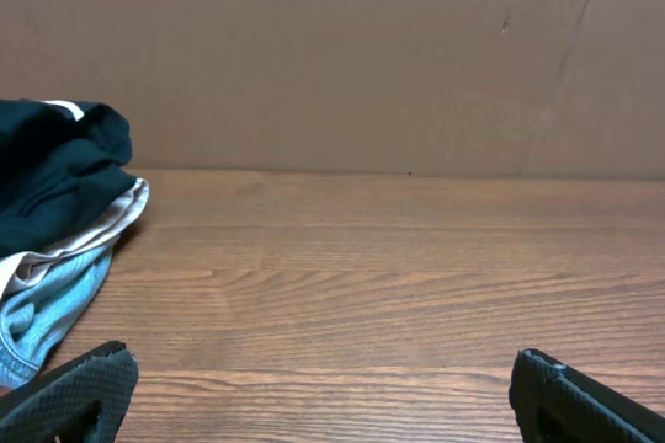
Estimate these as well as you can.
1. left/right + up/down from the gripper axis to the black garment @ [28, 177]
231 mm to the left and 33 mm down
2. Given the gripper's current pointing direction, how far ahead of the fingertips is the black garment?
223 mm
